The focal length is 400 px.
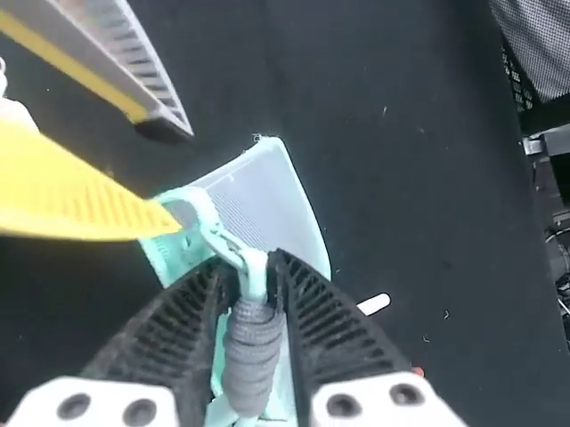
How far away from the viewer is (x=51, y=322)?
0.274m

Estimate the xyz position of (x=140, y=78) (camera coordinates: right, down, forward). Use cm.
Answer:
(-4.1, -3.8, 11.9)

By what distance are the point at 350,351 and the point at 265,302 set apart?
1.73 inches

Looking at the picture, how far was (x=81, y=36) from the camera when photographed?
105 millimetres

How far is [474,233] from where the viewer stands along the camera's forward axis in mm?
417

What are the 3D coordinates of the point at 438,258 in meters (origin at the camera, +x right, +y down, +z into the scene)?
(0.155, 0.049, 0.396)

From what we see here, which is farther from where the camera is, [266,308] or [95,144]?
[95,144]

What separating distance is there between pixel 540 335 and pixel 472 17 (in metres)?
0.358

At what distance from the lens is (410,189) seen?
39.6 cm

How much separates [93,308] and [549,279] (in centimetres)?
45.6

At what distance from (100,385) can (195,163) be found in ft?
0.863

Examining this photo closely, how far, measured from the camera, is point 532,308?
0.431m

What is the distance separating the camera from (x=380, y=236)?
37.6cm

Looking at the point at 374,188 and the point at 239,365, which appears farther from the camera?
the point at 374,188

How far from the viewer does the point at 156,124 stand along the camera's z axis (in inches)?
5.41

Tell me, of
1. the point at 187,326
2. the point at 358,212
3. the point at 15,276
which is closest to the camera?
the point at 187,326

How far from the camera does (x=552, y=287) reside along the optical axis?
1.463ft

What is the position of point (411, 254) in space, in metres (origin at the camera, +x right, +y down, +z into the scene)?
(0.126, 0.044, 0.385)

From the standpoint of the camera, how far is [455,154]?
423 millimetres

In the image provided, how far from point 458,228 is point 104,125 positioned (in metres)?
0.339

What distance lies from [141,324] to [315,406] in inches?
1.71

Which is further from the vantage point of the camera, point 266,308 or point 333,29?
point 333,29

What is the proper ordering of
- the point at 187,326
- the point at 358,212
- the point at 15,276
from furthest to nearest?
the point at 358,212
the point at 15,276
the point at 187,326
